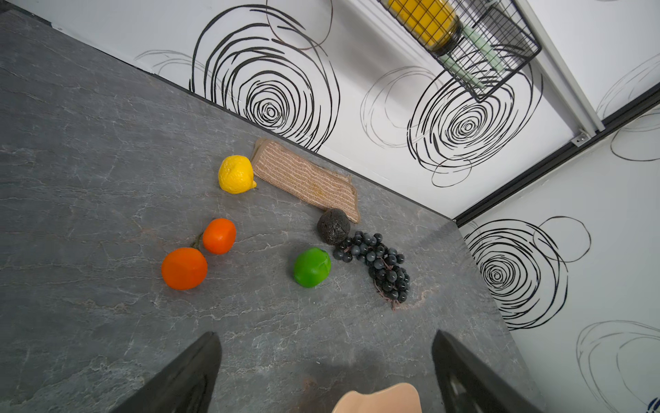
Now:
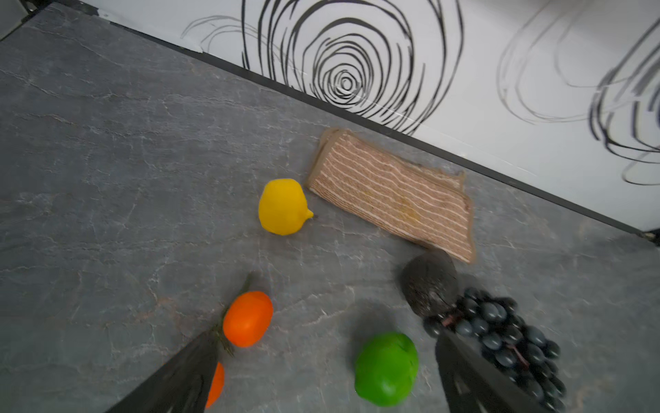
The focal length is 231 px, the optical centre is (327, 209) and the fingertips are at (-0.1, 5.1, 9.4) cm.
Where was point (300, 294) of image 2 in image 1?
[251, 233]
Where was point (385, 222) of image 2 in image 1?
[304, 195]
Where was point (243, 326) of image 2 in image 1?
[218, 237]
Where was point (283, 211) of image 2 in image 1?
[239, 175]
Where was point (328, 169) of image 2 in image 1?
[263, 160]
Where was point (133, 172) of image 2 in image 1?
[109, 144]
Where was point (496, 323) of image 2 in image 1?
[372, 245]
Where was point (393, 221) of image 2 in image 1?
[309, 195]
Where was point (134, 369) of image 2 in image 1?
[128, 271]
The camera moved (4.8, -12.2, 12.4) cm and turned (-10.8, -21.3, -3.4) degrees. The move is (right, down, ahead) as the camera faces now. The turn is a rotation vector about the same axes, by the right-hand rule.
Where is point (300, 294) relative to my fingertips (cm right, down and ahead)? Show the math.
Same point in image 1: (251, 233)
Lens distortion: small
Corrected for the turn = (251, 233) rotated by (10.8, 21.3, 3.4) degrees = (340, 187)
Disparity in y = 187 − 294 = -107 px
Pixels from centre = 187 − 209 = -22 px
Depth = (focal length × move down − pixels from centre × move ahead) ÷ disparity = (231 × (-12.2) − (-22) × 12.4) ÷ (-107) = (-2818.2 − (-272.8)) ÷ (-107) = -2545.4 ÷ (-107) = 23.8 cm
Right of the camera ≈ -2.9 cm
Down from the camera ≈ 8.2 cm
Offset = (right, down, depth) − fingertips = (-2.9, 8.2, 23.8) − (-0.1, 5.1, 9.4) = (-2.8, 3.1, 14.4) cm
Would the fingertips close on that exact spot? no
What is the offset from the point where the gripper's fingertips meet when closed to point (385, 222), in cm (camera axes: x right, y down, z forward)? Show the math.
Same point in image 1: (304, 195)
Lens distortion: small
Corrected for the turn = (304, 195) rotated by (10.8, 21.3, 3.4) degrees = (395, 150)
Disparity in y = 150 − 222 = -72 px
Pixels from centre = 150 − 209 = -59 px
Depth = (focal length × move down − pixels from centre × move ahead) ÷ disparity = (231 × (-12.2) − (-59) × 12.4) ÷ (-72) = (-2818.2 − (-731.6)) ÷ (-72) = -2086.6 ÷ (-72) = 29.0 cm
Right of the camera ≈ 7.2 cm
Down from the camera ≈ 1.4 cm
Offset = (right, down, depth) − fingertips = (7.2, 1.4, 29.0) − (-0.1, 5.1, 9.4) = (7.3, -3.7, 19.6) cm
Would the fingertips close on that exact spot? no
